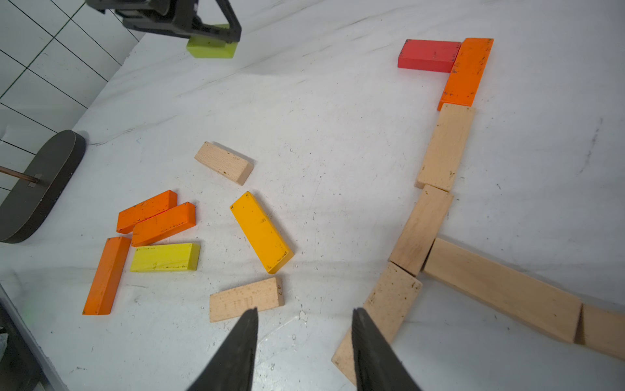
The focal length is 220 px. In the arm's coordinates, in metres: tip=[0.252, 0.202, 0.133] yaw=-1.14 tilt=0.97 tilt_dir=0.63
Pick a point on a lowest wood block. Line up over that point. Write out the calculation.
Lowest wood block: pixel (381, 305)
Spot straight below the gripper: (341, 319)
Offset right in the image ~ 0.034 m
Offset up in the image ~ 0.010 m
Image right, in the arm's axes = (cos(yaw), sin(yaw)) = (cos(-1.14), sin(-1.14)) = (0.418, -0.909)
Image up, in the arm's axes = (-sin(yaw), cos(yaw)) = (0.909, 0.418)
Move = offset right * image right + offset up * image up = 0.034 * (0.418, -0.909) + 0.010 * (0.909, 0.418) = (0.023, -0.027) m
Goal = tip + move = (0.252, 0.202) + (0.023, -0.027) = (0.275, 0.175) m
Length of the move = sqrt(0.023**2 + (-0.027)**2) = 0.035 m
Already lined up (within 0.02 m)? 0.035 >= 0.02, so no
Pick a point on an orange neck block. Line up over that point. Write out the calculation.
Orange neck block: pixel (467, 70)
Spot straight below the gripper: (341, 319)
Offset right in the image ~ 0.155 m
Offset up in the image ~ 0.222 m
Image right, in the arm's axes = (cos(yaw), sin(yaw)) = (cos(-1.14), sin(-1.14)) = (0.418, -0.909)
Image up, in the arm's axes = (-sin(yaw), cos(yaw)) = (0.909, 0.418)
Move = offset right * image right + offset up * image up = 0.155 * (0.418, -0.909) + 0.222 * (0.909, 0.418) = (0.267, -0.048) m
Goal = tip + move = (0.252, 0.202) + (0.267, -0.048) = (0.519, 0.154) m
Length of the move = sqrt(0.267**2 + (-0.048)**2) = 0.271 m
Already lined up (within 0.02 m)? 0.271 >= 0.02, so no
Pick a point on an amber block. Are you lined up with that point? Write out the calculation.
Amber block: pixel (261, 232)
Spot straight below the gripper: (341, 319)
Offset right in the image ~ -0.078 m
Offset up in the image ~ 0.077 m
Image right, in the arm's axes = (cos(yaw), sin(yaw)) = (cos(-1.14), sin(-1.14)) = (0.418, -0.909)
Image up, in the arm's axes = (-sin(yaw), cos(yaw)) = (0.909, 0.418)
Move = offset right * image right + offset up * image up = -0.078 * (0.418, -0.909) + 0.077 * (0.909, 0.418) = (0.037, 0.103) m
Goal = tip + move = (0.252, 0.202) + (0.037, 0.103) = (0.289, 0.305) m
Length of the move = sqrt(0.037**2 + 0.103**2) = 0.109 m
Lined up (within 0.02 m)? 0.109 >= 0.02, so no
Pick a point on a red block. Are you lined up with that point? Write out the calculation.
Red block: pixel (427, 56)
Spot straight below the gripper: (341, 319)
Offset right in the image ~ 0.122 m
Offset up in the image ~ 0.256 m
Image right, in the arm's axes = (cos(yaw), sin(yaw)) = (cos(-1.14), sin(-1.14)) = (0.418, -0.909)
Image up, in the arm's axes = (-sin(yaw), cos(yaw)) = (0.909, 0.418)
Move = offset right * image right + offset up * image up = 0.122 * (0.418, -0.909) + 0.256 * (0.909, 0.418) = (0.284, -0.004) m
Goal = tip + move = (0.252, 0.202) + (0.284, -0.004) = (0.536, 0.198) m
Length of the move = sqrt(0.284**2 + (-0.004)**2) = 0.284 m
Lined up (within 0.02 m)? 0.284 >= 0.02, so no
